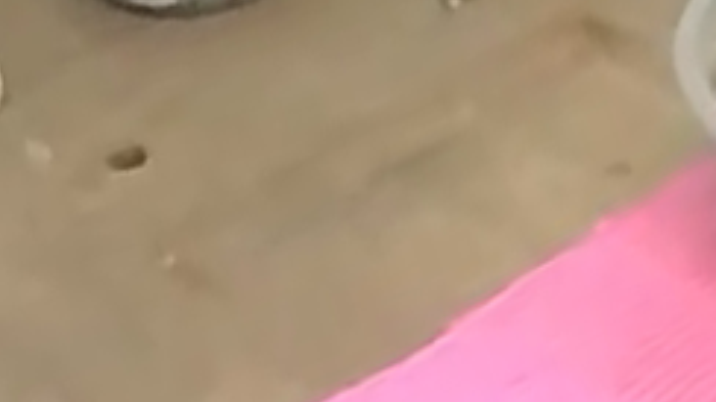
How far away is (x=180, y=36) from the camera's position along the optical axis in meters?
0.59

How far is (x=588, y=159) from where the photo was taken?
517mm

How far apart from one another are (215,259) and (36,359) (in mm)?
58

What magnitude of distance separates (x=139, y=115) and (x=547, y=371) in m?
0.18

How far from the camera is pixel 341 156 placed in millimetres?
527

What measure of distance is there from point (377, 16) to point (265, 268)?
0.406 ft

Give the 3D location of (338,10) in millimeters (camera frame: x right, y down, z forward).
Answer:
(-6, -64, 592)

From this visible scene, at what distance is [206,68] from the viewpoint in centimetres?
57.6

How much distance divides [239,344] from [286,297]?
0.065 ft

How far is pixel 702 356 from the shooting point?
0.45 meters

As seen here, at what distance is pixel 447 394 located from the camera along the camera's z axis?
44.3 cm

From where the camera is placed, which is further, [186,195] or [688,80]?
[186,195]

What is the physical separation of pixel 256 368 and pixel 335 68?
13.1 centimetres

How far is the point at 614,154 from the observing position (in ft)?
1.70

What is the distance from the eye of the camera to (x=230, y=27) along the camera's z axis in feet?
1.93

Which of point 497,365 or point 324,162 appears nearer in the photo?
point 497,365

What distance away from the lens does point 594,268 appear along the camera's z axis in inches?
18.69

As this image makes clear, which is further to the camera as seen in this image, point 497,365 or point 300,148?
point 300,148

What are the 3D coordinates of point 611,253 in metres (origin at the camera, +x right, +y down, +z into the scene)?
(0.069, 0.014, 0.478)

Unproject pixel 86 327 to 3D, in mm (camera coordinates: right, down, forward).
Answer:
(-75, 35, 495)
